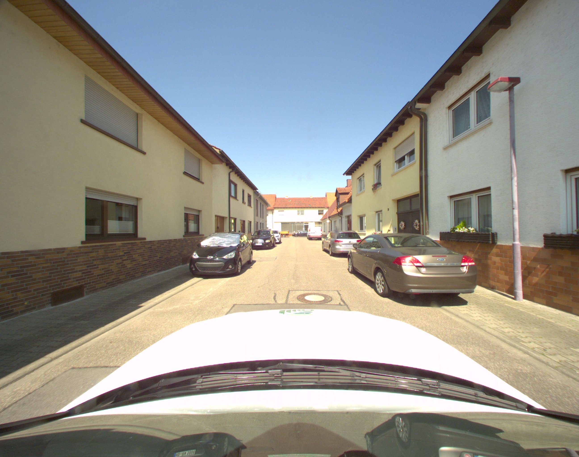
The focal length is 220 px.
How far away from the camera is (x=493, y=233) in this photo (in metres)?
5.19

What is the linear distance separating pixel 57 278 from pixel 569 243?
376 inches

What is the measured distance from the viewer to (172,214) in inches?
345

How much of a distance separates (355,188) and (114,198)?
15096 millimetres

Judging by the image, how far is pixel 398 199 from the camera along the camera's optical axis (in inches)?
419

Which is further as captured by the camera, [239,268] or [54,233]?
[239,268]

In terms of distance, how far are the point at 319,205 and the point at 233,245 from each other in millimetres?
42681

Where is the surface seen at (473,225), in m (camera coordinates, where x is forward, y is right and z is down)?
(6.03, 5.00, -0.05)

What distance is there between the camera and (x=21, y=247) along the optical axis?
3.90 metres

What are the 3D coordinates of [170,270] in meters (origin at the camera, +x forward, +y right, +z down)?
(8.37, -4.74, 1.65)

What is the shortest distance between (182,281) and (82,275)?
230 centimetres

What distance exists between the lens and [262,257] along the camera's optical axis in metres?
12.5

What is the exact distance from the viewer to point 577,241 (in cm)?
356

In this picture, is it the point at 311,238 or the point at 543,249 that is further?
the point at 311,238

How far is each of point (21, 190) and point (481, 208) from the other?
1042 cm

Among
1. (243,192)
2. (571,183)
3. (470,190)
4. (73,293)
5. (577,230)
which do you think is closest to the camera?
(577,230)

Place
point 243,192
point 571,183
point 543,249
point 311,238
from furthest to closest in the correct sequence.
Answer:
1. point 311,238
2. point 243,192
3. point 543,249
4. point 571,183

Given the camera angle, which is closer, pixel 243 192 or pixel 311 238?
pixel 243 192

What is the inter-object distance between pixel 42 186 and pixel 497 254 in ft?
32.5

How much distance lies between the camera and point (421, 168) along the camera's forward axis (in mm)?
8133

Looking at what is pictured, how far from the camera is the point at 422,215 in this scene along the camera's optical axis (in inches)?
320

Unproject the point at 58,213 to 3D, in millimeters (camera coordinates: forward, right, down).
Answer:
(4520, -4897, -287)

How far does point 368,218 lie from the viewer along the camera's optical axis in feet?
47.0
